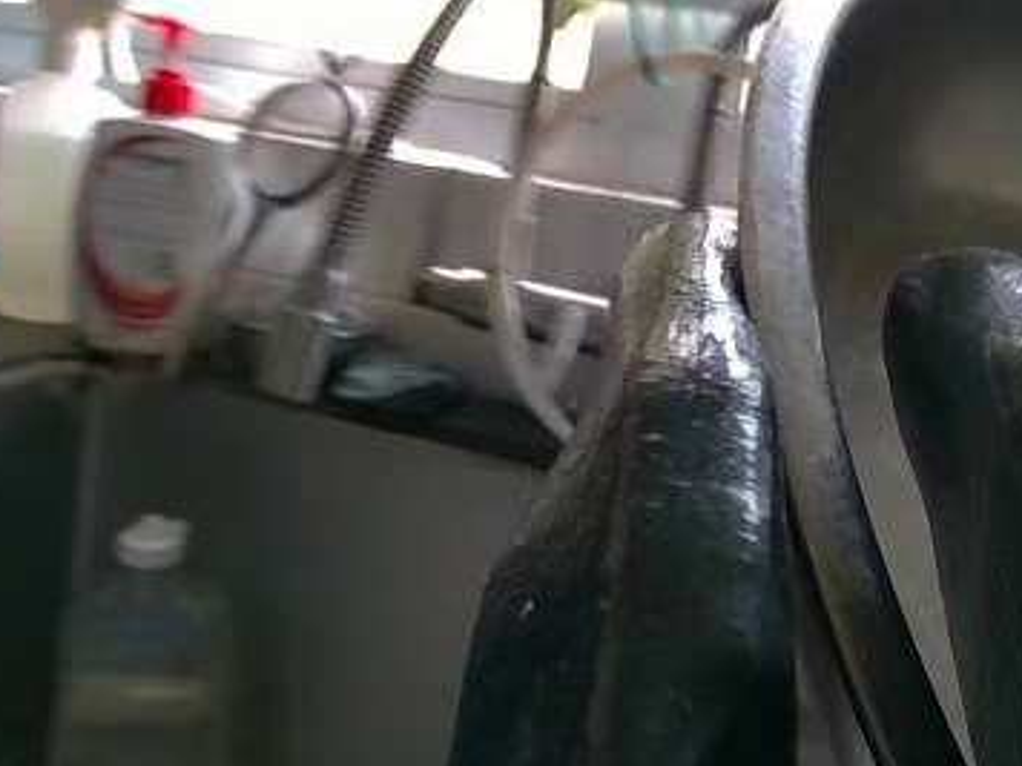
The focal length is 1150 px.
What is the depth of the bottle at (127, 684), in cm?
56.5
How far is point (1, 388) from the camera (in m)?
0.59
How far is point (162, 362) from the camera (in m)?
0.65
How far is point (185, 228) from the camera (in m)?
0.65
